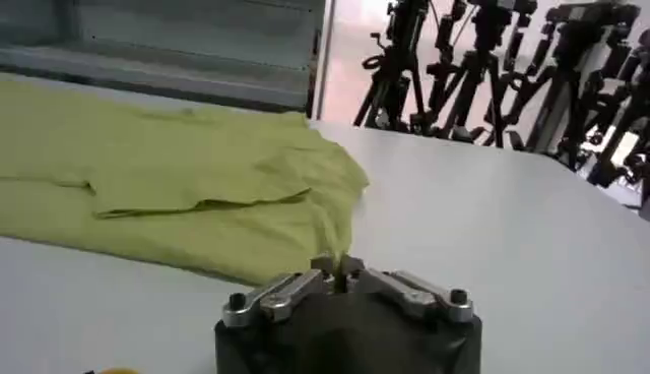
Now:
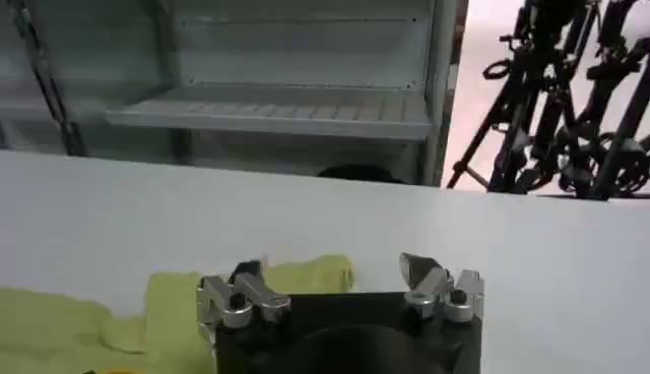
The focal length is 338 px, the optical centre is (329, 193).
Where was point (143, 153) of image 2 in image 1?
hidden
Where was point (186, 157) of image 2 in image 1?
hidden
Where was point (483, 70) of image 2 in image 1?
[363, 62]
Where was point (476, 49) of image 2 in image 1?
[359, 43]
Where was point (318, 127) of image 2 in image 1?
[212, 88]
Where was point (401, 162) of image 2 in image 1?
hidden
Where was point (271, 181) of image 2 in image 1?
[142, 97]
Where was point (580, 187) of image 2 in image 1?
hidden
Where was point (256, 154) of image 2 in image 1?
hidden
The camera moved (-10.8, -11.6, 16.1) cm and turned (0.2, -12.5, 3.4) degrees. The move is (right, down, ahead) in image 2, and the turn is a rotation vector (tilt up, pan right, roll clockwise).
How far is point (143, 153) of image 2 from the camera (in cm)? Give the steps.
Match in image 1: hidden, so can't triangulate
Estimated depth ≈ 112.9 cm
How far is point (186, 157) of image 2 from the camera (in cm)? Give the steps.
Match in image 1: hidden, so can't triangulate
Estimated depth ≈ 133.3 cm
